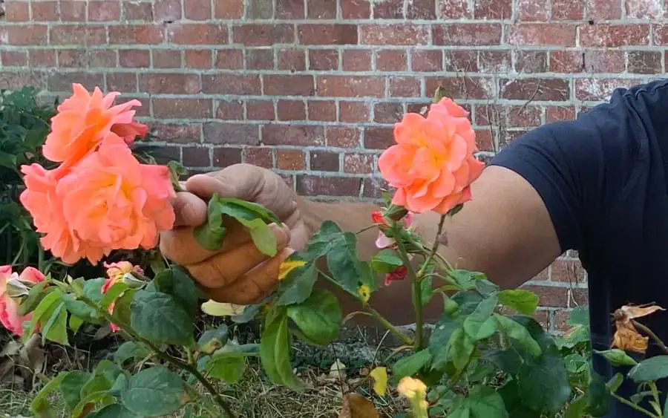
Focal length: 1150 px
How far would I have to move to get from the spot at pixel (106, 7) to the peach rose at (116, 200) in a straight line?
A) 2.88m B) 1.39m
A)
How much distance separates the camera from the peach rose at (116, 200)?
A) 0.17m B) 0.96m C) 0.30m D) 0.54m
B)
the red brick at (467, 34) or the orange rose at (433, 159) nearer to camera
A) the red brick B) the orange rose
B)
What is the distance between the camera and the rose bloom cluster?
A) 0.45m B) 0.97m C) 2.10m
B)
